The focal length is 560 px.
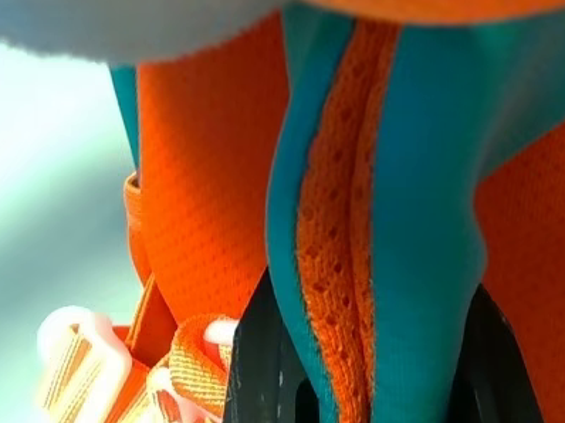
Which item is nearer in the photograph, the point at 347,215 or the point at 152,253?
the point at 347,215

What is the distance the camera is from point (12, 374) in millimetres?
261

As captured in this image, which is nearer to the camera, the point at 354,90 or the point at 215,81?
the point at 354,90

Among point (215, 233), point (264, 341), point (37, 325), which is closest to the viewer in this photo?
point (264, 341)

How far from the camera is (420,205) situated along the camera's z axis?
0.063 meters

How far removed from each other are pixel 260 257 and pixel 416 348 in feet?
0.167

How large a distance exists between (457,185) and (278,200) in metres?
0.021

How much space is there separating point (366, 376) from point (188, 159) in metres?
0.061

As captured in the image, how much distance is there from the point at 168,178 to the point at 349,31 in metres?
0.075

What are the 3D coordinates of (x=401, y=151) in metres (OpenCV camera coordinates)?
(0.013, -0.007, 0.060)

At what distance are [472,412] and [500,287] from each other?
0.050m

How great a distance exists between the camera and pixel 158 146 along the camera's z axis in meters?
0.122

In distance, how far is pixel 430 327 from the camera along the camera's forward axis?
0.071 meters

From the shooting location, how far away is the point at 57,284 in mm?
299

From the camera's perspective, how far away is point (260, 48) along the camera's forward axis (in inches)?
4.22

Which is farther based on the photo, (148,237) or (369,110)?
(148,237)

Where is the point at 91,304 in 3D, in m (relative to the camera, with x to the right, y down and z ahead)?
(-0.094, 0.046, 0.283)

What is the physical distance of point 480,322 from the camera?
0.087 metres

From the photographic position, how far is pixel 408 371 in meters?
0.074

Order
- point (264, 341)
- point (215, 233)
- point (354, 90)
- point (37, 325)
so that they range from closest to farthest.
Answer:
point (354, 90) < point (264, 341) < point (215, 233) < point (37, 325)

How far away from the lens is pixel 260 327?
0.087 metres

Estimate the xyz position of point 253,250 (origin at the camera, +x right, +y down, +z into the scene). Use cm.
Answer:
(-0.6, 0.8, 11.7)

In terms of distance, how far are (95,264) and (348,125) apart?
0.267m
